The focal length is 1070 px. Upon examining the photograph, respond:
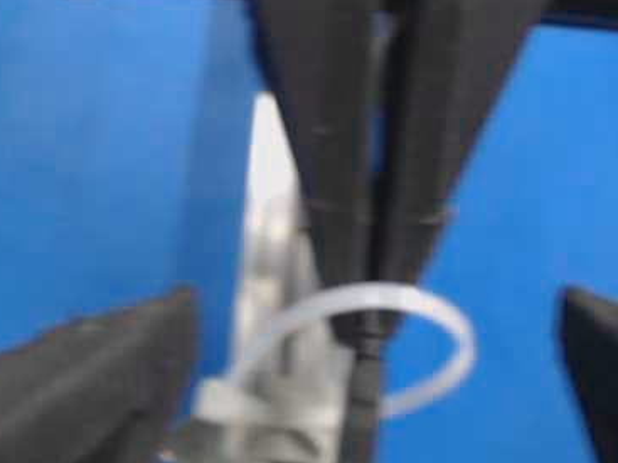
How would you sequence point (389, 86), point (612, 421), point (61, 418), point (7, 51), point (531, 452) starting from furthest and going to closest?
point (7, 51) > point (531, 452) > point (389, 86) > point (612, 421) > point (61, 418)

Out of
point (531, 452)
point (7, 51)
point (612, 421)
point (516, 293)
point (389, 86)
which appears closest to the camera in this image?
point (612, 421)

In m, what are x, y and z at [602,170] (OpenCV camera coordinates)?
(0.091, -0.019, 0.331)

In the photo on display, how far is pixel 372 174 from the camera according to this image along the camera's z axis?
0.754 ft

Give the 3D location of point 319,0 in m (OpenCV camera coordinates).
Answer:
(0.002, -0.043, 0.201)

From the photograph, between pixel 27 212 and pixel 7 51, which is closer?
pixel 27 212

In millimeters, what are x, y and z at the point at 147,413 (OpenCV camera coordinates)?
(-21, 24, 140)

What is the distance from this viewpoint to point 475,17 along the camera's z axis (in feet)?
0.668

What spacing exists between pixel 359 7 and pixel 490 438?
123mm

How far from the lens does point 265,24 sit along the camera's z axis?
0.203 metres

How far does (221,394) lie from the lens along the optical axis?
23.0 cm

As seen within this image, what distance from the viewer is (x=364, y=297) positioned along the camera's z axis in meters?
0.194

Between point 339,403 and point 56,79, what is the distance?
0.162 m

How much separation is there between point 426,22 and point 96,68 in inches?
6.69

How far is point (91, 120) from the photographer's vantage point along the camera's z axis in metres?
0.333

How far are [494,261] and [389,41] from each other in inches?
3.87

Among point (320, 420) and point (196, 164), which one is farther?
point (196, 164)

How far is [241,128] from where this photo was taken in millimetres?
334

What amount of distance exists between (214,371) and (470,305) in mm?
73

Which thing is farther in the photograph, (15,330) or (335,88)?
(15,330)

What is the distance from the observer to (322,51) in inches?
8.02

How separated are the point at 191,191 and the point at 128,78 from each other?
0.051 m

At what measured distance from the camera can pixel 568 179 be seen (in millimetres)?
328
